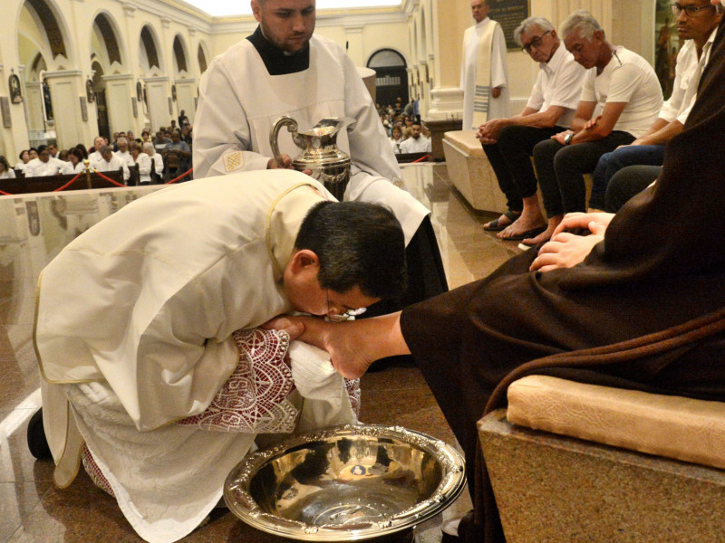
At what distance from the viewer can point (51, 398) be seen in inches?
92.0

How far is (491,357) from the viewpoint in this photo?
68.1 inches

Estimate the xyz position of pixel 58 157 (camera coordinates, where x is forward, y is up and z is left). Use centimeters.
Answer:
(1738, 261, 691)

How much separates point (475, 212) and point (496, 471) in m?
5.38

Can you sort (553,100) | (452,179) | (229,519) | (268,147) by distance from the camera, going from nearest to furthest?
(229,519) < (268,147) < (553,100) < (452,179)

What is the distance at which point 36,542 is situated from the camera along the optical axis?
2.18 metres

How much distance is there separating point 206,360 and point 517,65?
9.05 meters

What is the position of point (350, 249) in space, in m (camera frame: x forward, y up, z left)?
(2.07, 0.06, 0.03)

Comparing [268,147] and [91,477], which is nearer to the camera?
[91,477]

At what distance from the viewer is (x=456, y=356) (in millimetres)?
1861

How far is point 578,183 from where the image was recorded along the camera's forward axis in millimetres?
4766

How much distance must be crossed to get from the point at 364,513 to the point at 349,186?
6.60 feet

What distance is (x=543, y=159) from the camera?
512cm

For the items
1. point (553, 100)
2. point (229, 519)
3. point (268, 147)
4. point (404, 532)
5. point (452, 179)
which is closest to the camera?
point (404, 532)

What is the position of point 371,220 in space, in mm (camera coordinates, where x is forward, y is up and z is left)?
(2092, 140, -24)

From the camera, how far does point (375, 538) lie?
1.76 m

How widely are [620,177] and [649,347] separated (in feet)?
7.58

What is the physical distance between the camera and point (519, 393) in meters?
1.50

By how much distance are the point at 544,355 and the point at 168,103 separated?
29.4 metres

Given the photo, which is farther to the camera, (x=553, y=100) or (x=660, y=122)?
(x=553, y=100)

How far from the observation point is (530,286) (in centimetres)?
169

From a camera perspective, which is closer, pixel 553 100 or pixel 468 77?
pixel 553 100

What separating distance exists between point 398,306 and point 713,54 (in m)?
2.13
